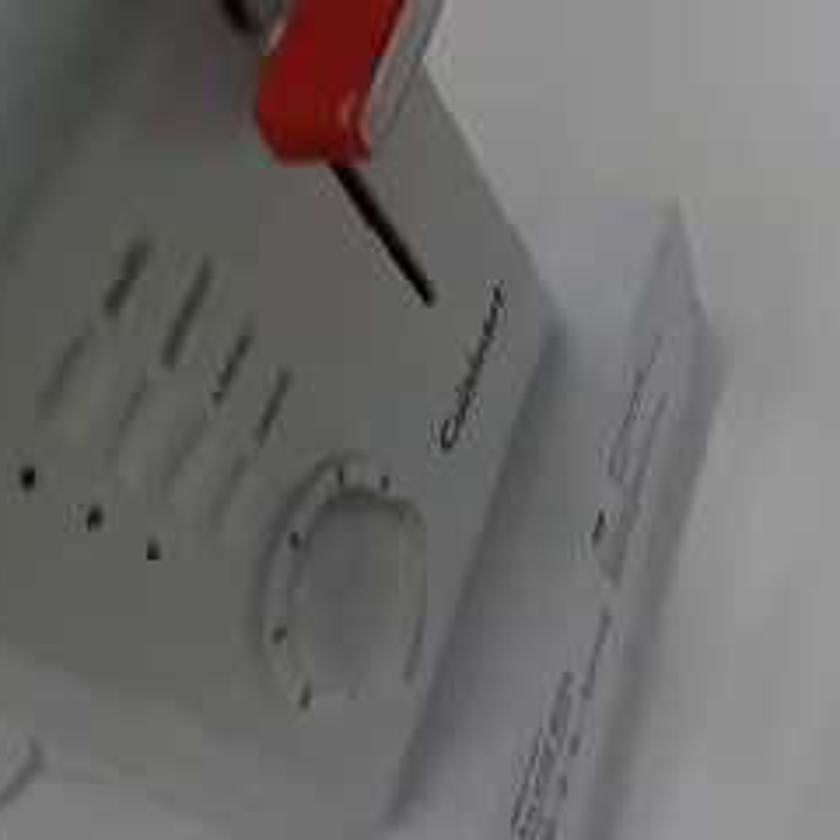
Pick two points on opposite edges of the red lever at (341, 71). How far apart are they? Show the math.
Real size ≈ 2.2 cm
Endpoints: (282, 43), (402, 100)
Size in the image = √((402 - 282)² + (100 - 43)²) = 133 px
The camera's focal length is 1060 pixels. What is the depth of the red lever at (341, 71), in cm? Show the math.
Depth = focal length · real size / size in the image = 1060 · 2.2 / 133 = 17.5 cm
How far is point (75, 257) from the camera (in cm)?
15.1
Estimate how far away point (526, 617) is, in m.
0.266
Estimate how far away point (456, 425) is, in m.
0.254
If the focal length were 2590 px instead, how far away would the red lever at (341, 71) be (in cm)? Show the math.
Depth = focal length · real size / size in the image = 2590 · 2.2 / 133 = 42.8 cm
